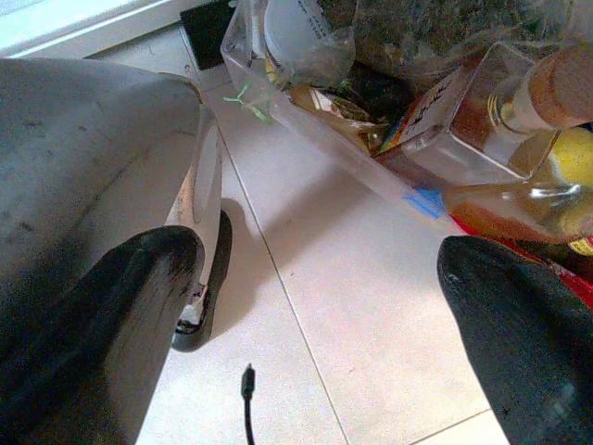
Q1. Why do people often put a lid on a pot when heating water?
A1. A lid keeps heat in, so the water boils sooner.

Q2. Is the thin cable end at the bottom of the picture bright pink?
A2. No, the thin cable end at the bottom is black.

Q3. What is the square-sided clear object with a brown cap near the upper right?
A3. It is a clear bottle with a brown cap.

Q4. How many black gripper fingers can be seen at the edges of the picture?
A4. Two

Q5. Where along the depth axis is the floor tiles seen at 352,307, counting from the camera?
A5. ~58.5 centimetres

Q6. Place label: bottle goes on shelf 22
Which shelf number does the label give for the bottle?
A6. The label gives shelf 22 for the bottle.

